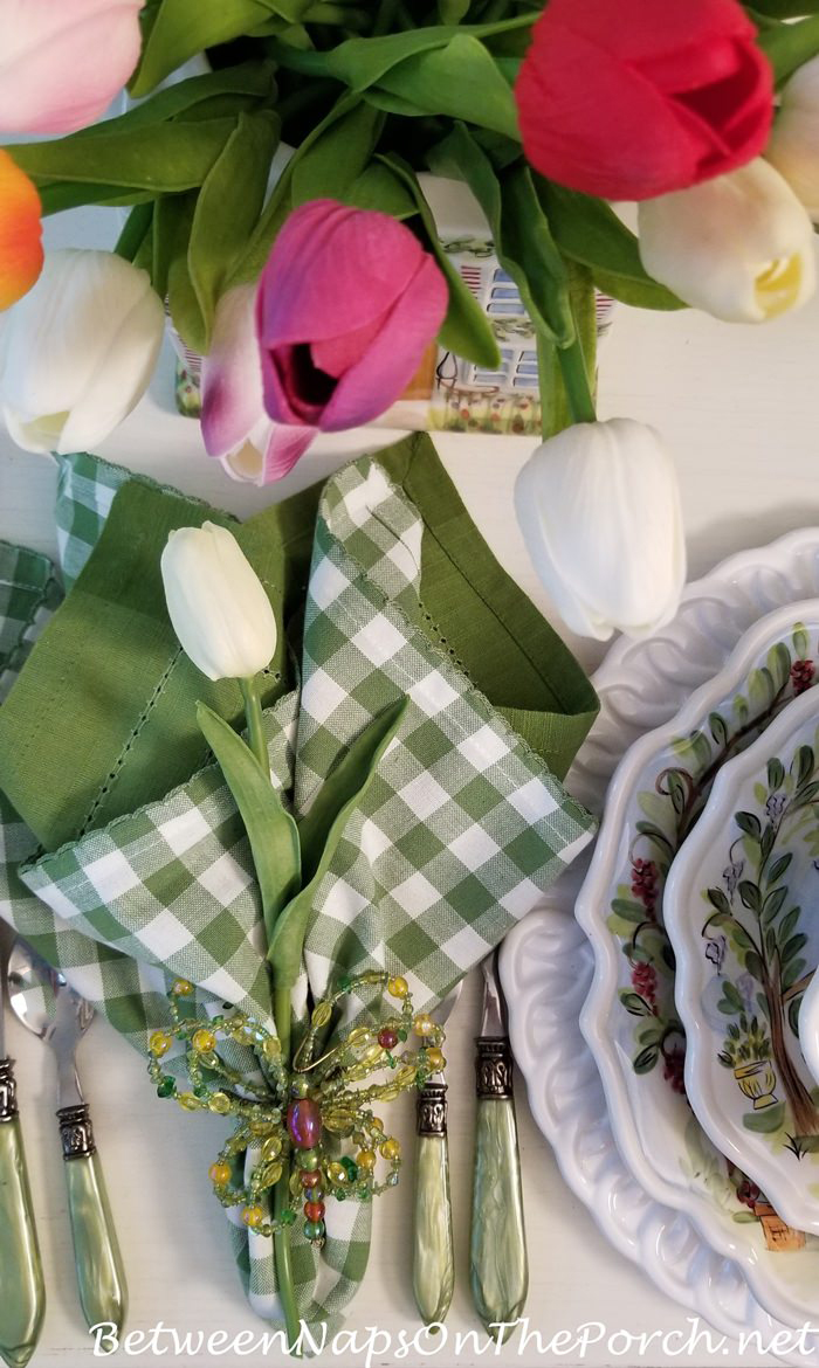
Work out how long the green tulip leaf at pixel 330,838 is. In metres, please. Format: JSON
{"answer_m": 0.110}
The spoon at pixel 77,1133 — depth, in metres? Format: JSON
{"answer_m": 0.611}
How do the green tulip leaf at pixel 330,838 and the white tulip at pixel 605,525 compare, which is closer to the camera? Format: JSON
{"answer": "white tulip"}
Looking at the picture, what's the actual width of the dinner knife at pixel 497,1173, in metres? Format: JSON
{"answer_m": 0.017}
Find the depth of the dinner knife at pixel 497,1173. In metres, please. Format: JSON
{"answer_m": 0.617}
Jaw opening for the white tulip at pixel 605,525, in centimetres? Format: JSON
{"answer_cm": 4.0}
